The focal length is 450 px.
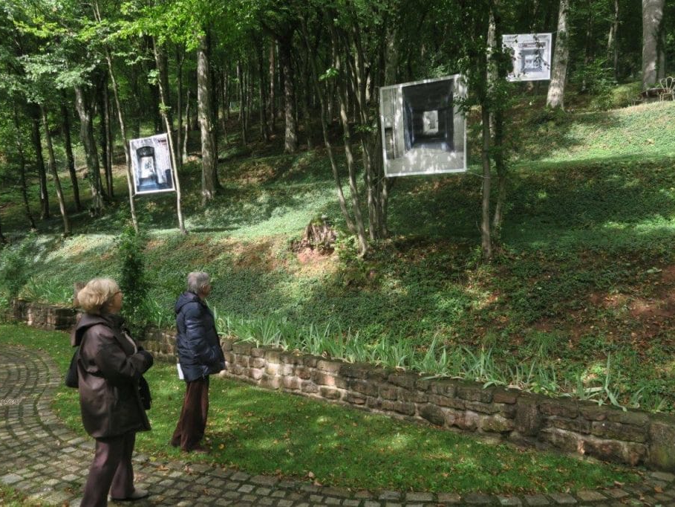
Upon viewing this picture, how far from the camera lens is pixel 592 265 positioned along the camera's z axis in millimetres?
6760

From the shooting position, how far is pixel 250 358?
6.22 metres

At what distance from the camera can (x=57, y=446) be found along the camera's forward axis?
14.4 feet

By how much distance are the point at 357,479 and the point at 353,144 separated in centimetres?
1418

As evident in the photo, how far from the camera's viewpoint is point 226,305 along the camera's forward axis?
375 inches

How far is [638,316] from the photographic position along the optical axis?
5709 mm

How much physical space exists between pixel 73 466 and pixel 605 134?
14.7m

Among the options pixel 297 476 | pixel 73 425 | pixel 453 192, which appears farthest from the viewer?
pixel 453 192

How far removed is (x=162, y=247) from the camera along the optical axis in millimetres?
13335

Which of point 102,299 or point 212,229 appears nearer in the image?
point 102,299

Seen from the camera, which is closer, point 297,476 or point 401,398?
point 297,476

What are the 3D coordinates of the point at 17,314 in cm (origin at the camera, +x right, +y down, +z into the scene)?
(-782, 148, 1085)

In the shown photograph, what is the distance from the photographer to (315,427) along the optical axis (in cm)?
480

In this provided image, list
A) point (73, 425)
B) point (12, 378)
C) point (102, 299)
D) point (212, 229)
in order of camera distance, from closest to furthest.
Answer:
point (102, 299) < point (73, 425) < point (12, 378) < point (212, 229)

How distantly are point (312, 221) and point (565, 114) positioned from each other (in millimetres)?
9784

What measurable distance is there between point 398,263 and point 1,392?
643 centimetres

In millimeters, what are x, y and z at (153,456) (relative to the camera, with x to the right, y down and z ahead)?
(-1742, 1914, 4213)

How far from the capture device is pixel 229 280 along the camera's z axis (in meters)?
10.3

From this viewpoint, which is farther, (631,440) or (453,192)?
(453,192)

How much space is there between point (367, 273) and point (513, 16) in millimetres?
5626

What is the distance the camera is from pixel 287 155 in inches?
756

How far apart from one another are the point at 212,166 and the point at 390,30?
10288 mm

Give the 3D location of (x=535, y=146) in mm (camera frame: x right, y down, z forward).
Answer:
(6042, -3271, 13672)
